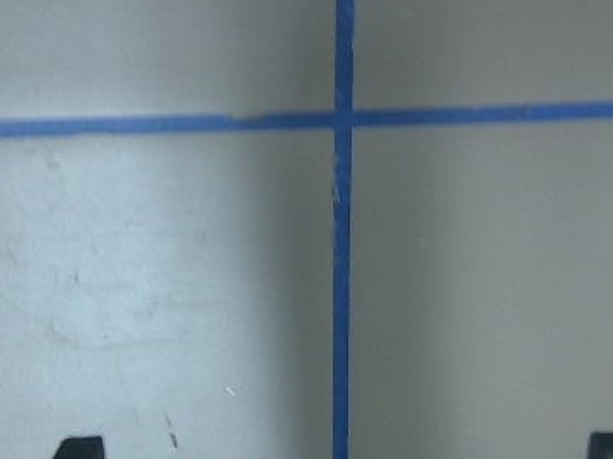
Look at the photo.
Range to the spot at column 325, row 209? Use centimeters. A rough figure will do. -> 45 cm.
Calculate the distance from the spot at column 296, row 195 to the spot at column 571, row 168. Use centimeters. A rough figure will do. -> 16 cm.
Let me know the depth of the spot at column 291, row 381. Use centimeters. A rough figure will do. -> 48 cm.
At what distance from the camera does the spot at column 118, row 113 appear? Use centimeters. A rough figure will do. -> 42 cm.
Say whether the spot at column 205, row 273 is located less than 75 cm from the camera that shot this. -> Yes.
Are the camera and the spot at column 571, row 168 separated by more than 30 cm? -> Yes.
